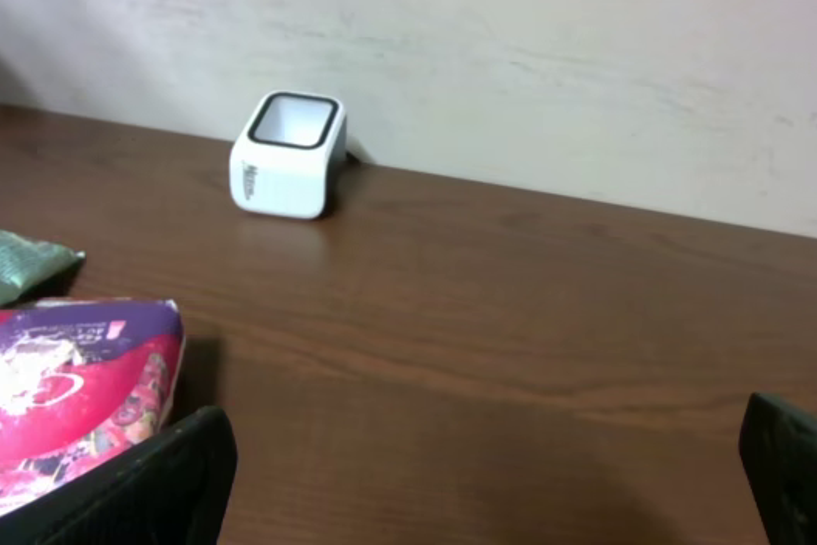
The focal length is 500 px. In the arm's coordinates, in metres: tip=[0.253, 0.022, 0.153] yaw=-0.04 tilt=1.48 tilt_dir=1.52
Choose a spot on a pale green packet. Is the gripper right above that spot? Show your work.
Pale green packet: pixel (27, 260)
Going straight down, the gripper lands: below the image
Gap right in the image: about -0.283 m
Gap up in the image: about 0.214 m
Image right, in the arm's axes = (cos(yaw), sin(yaw)) = (cos(-0.04), sin(-0.04)) = (0.999, -0.040)
Image up, in the arm's axes = (-sin(yaw), cos(yaw)) = (0.040, 0.999)
Move = gap right * image right + gap up * image up = -0.283 * (0.999, -0.040) + 0.214 * (0.040, 0.999) = (-0.274, 0.225) m
Target = tip + move = (0.253, 0.022) + (-0.274, 0.225) = (-0.021, 0.247) m
Length of the move = sqrt((-0.274)^2 + 0.225^2) = 0.355 m
Lined up (within 0.02 m)? 0.355 >= 0.02, so no
